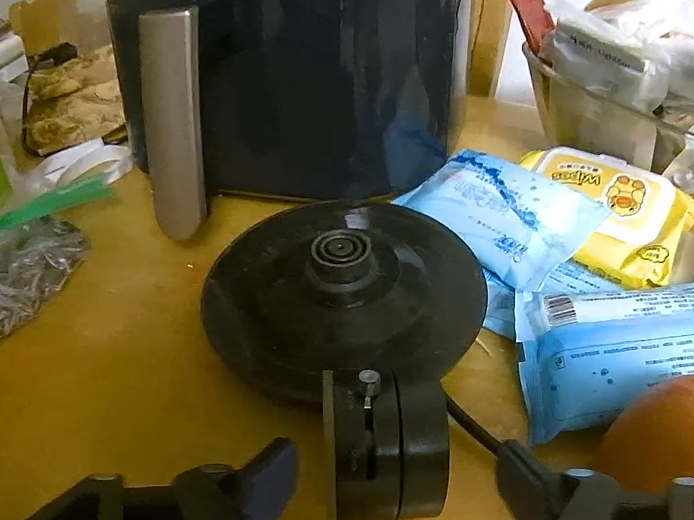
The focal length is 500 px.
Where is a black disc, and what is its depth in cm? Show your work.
Pixel: (326, 286)
Edge pixels: (204, 325), (480, 269)
Size in pixels = sqrt((480 - 204)^2 + (325 - 269)^2) = 282 px
Real size ≈ 13.8 cm
Depth = focal length * real size / size in pixels = 500 * 13.8 / 282 = 24.5 cm
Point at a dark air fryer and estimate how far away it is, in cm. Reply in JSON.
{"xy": [289, 7], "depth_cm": 21.8}
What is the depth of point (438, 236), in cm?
25.9
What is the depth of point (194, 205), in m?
0.27
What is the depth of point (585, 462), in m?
0.20
